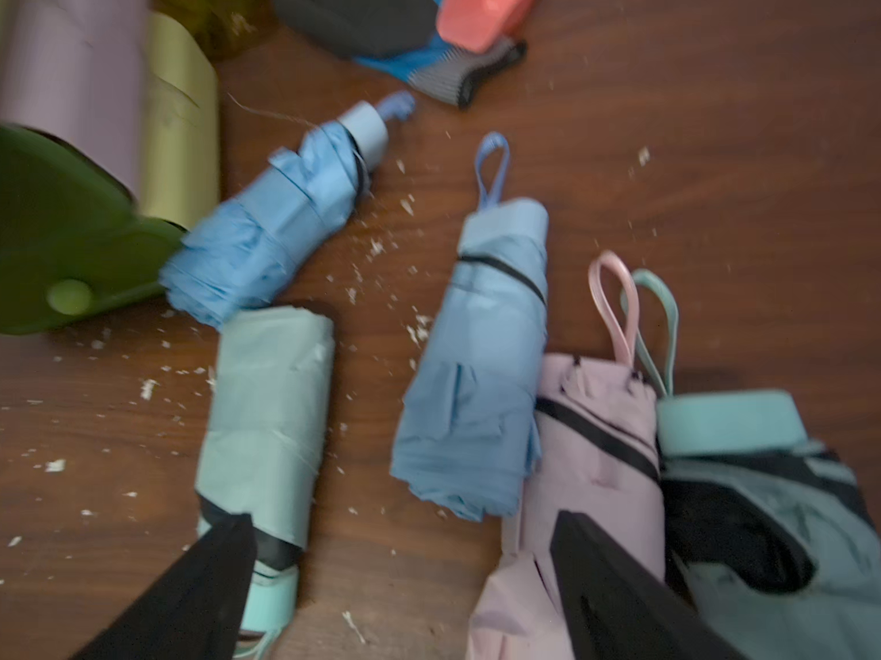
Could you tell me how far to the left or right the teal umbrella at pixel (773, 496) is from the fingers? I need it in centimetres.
right by 15.1 centimetres
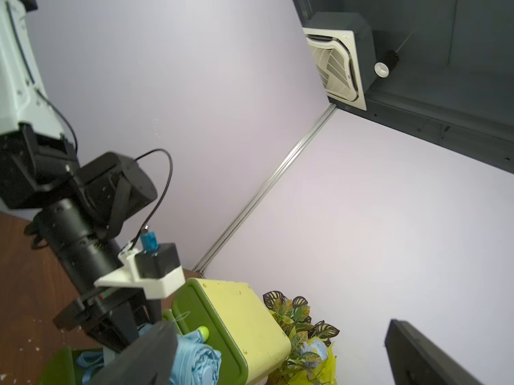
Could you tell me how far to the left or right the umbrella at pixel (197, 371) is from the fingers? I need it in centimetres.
left by 8.0 centimetres
